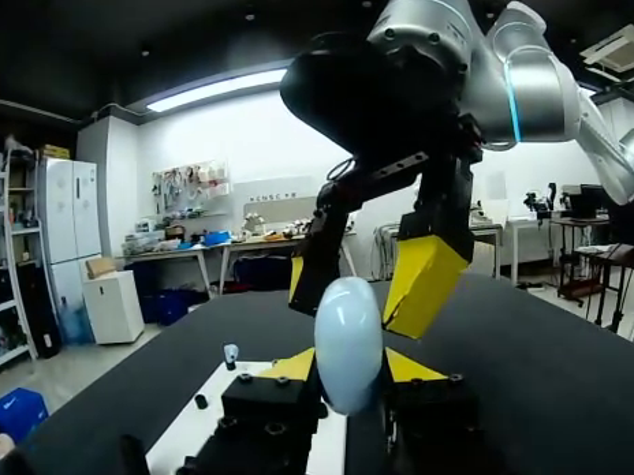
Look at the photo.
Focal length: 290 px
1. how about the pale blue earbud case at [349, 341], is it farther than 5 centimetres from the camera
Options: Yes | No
Yes
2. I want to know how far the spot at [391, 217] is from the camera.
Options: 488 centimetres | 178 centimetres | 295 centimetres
295 centimetres
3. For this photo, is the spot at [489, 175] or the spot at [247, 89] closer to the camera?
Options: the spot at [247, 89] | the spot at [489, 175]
the spot at [489, 175]
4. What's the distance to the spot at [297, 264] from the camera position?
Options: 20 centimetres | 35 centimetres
20 centimetres
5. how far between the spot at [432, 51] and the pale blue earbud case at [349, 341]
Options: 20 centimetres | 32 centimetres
20 centimetres
